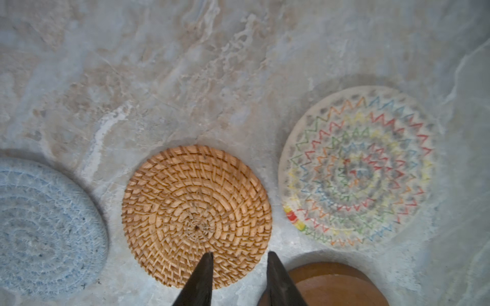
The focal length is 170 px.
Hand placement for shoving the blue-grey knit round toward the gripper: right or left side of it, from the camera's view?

left

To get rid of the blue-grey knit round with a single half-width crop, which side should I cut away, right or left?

left

